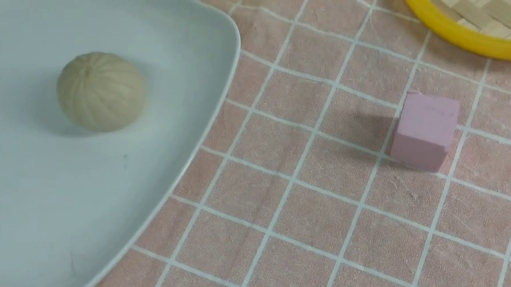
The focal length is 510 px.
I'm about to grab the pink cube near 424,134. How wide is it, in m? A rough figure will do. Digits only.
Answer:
0.03
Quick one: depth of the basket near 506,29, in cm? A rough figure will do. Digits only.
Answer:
37
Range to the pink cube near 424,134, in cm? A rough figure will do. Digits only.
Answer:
31
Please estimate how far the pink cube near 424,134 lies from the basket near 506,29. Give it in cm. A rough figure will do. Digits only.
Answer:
13
